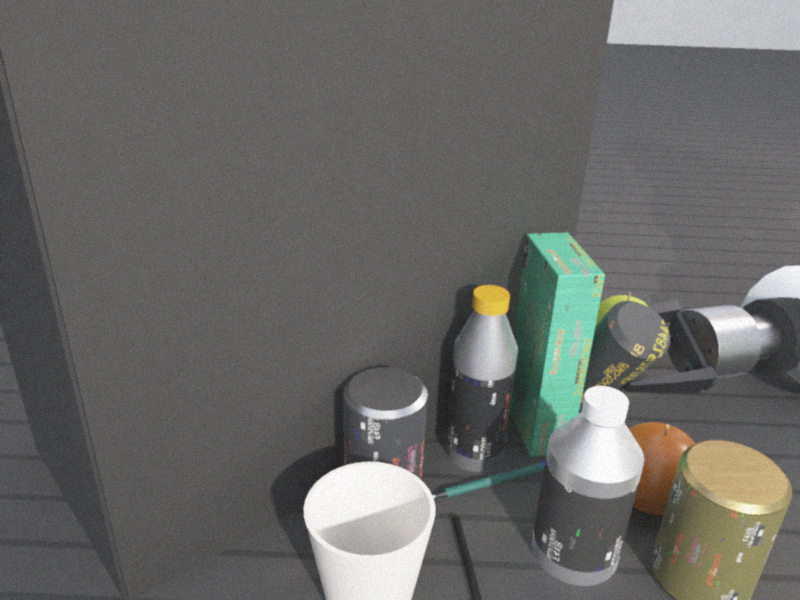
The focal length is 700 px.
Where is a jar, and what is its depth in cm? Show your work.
Pixel: (625, 345)
Edge pixels: (586, 375), (657, 313)
Span in pixels = sqrt((657 - 586)^2 + (375 - 313)^2) = 94 px
Physical span ≈ 8.4 cm
Distance = focal length * physical span / span in pixels = 700 * 8.4 / 94 = 62.6 cm
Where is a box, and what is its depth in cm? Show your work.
Pixel: (552, 335)
Edge pixels: (540, 455), (568, 233)
Span in pixels = sqrt((568 - 540)^2 + (455 - 233)^2) = 224 px
Physical span ≈ 21.0 cm
Distance = focal length * physical span / span in pixels = 700 * 21.0 / 224 = 65.6 cm
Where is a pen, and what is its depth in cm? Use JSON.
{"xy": [490, 480], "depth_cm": 62.8}
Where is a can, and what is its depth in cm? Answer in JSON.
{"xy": [719, 522], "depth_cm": 47.9}
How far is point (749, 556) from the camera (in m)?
0.487
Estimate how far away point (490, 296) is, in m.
0.584
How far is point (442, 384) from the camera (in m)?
0.666
